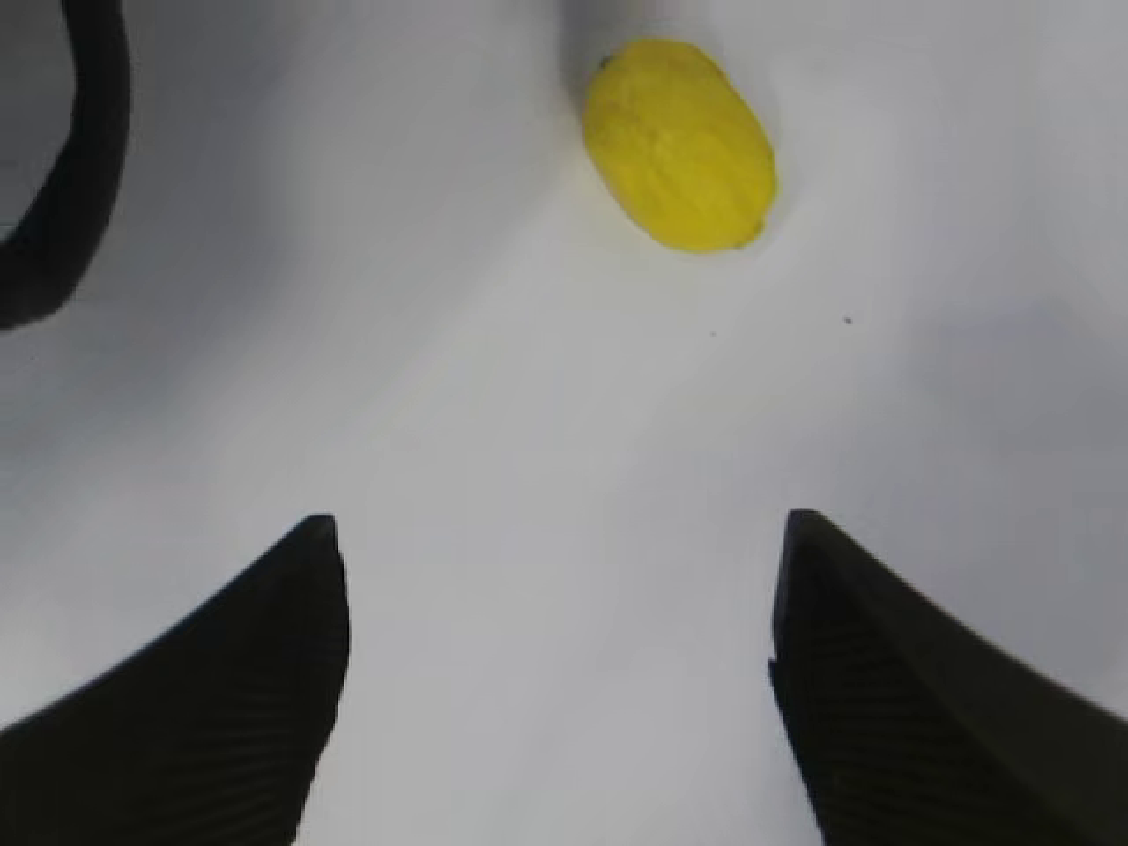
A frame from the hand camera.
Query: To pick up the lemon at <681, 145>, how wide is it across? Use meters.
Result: ~0.045 m
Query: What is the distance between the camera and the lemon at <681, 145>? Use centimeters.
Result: ~23.8 cm
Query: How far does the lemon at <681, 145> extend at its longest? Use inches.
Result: ~2.6 in
